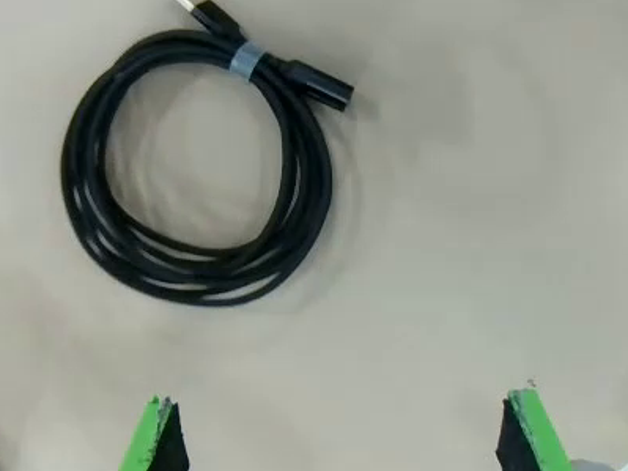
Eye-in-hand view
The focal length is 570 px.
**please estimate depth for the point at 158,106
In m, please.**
It's 0.28 meters away.

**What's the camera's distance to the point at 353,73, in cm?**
Roughly 27 centimeters.

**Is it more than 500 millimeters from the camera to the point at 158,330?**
No

